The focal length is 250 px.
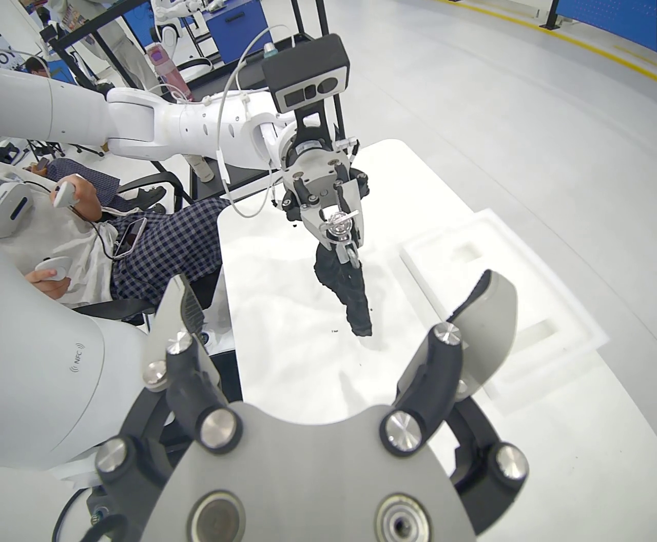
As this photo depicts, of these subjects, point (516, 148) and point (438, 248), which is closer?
point (438, 248)

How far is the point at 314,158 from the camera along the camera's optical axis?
27.2 centimetres

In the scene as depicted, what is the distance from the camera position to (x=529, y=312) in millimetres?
397

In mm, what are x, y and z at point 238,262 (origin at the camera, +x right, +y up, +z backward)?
(-211, -9, -630)

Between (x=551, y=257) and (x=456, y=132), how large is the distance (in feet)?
3.225

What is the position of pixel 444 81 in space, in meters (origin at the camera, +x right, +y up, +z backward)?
(0.994, 1.412, -1.862)

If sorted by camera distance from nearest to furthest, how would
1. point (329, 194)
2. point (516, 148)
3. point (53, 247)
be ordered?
point (329, 194) < point (53, 247) < point (516, 148)

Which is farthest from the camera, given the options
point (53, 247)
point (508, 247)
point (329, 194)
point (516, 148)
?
point (516, 148)

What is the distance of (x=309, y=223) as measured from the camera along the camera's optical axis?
224 millimetres

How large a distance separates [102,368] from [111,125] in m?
0.380

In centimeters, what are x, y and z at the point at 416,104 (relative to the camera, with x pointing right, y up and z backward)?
(72.3, 115.6, -177.9)

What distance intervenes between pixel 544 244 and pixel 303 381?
4.102ft

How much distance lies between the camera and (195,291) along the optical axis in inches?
30.86

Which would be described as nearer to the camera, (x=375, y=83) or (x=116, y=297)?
(x=116, y=297)

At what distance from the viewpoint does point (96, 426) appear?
31.2 centimetres

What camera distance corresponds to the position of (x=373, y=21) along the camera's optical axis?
2.868 meters

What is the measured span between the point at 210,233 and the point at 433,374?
0.773 metres

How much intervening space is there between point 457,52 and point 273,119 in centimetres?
274.2

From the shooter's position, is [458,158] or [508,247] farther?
[458,158]

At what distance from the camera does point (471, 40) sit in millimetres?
2153

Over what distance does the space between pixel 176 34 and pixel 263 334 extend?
3020mm

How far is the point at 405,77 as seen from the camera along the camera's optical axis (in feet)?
6.612

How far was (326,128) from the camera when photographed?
0.943 ft
